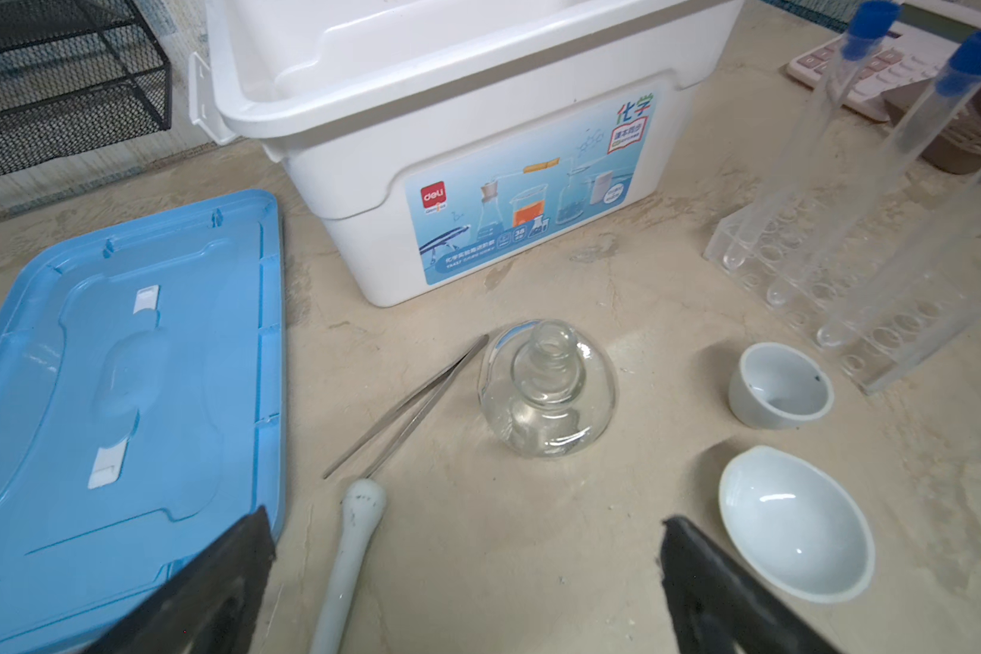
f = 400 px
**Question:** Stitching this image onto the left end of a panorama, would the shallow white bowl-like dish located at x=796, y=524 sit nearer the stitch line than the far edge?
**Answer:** yes

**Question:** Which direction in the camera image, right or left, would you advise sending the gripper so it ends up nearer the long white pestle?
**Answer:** left

